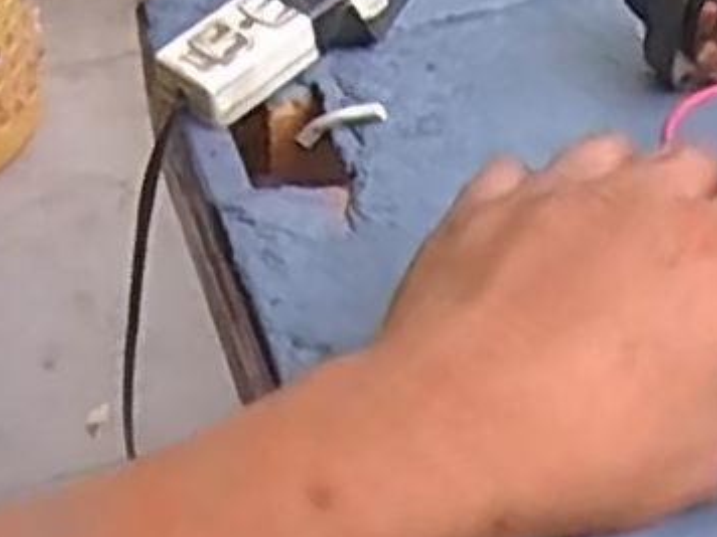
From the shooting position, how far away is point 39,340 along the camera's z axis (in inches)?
56.07

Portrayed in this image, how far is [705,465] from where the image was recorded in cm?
34.8

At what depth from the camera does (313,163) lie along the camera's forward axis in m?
0.66

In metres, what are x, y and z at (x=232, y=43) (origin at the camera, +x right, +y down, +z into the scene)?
(-0.057, -0.102, 0.644)

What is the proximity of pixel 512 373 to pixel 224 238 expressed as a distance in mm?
272

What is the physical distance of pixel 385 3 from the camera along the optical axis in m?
0.68

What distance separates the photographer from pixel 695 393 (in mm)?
337

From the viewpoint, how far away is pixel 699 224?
1.151 ft

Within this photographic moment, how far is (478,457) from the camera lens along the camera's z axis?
0.32m

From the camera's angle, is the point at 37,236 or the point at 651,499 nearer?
the point at 651,499

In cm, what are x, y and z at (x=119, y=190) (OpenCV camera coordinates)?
(-25.0, -8.2, 149.5)

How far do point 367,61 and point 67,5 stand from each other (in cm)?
120.6

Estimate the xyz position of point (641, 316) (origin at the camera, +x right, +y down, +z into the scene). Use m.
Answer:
(0.065, 0.011, 0.334)

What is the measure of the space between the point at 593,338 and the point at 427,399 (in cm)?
4.1

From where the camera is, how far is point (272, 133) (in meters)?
0.66

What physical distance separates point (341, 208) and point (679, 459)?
0.927 ft

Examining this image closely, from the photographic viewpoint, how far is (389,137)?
0.62 meters

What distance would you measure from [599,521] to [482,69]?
13.71 inches

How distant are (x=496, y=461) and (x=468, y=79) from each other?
0.35 meters
